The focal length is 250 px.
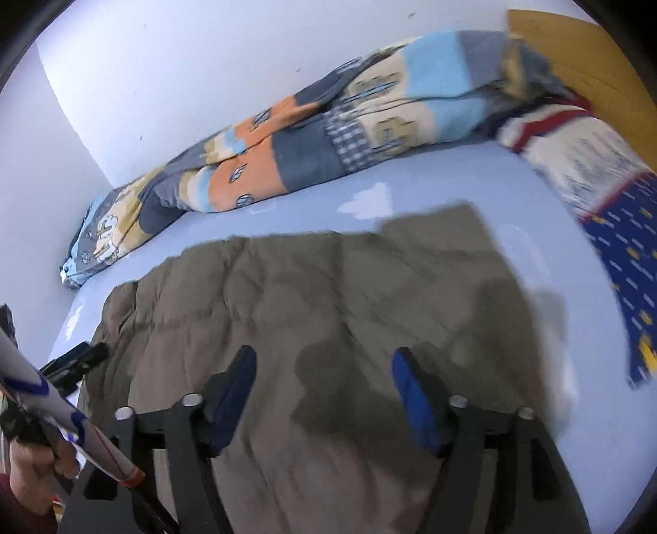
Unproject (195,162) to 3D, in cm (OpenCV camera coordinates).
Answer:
(-31.0, -29.3, 50.0)

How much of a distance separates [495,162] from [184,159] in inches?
27.79

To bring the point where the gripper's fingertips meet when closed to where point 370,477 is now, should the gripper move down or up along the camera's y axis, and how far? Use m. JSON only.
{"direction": "down", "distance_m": 0.060}

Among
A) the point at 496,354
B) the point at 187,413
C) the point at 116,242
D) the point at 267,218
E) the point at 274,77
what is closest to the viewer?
the point at 187,413

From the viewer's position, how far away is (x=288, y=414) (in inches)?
4.97

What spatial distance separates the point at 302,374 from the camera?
0.14m

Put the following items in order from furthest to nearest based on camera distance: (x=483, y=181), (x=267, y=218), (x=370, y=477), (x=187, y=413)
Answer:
(x=267, y=218), (x=483, y=181), (x=370, y=477), (x=187, y=413)

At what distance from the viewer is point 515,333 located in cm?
12.5

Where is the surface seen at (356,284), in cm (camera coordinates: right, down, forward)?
(2.2, 0.1, 17.5)

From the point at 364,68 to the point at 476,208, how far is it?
395 mm

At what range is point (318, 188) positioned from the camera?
0.44 m

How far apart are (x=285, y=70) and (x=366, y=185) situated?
0.63 metres

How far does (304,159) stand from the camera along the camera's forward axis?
0.42m

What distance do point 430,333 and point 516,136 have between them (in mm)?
499

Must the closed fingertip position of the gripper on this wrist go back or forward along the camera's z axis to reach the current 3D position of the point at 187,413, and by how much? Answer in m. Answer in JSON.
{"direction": "back", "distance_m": 0.065}

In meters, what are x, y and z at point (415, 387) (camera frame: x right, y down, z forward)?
(0.035, 0.039, 0.085)

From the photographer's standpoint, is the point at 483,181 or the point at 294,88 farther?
the point at 294,88

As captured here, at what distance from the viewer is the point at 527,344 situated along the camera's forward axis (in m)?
0.12

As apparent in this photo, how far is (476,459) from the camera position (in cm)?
4.6

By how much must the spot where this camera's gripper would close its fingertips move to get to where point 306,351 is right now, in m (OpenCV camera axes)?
(-0.012, 0.004, 0.018)

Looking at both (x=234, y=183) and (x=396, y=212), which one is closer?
(x=396, y=212)

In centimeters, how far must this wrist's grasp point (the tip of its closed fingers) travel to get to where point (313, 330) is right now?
2.9

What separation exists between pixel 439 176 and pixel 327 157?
19.8 cm

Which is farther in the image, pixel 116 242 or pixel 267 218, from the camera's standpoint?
pixel 116 242

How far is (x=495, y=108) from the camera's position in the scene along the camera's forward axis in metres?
0.32

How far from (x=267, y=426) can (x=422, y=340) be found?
10.4cm

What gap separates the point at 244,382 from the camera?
0.10 metres
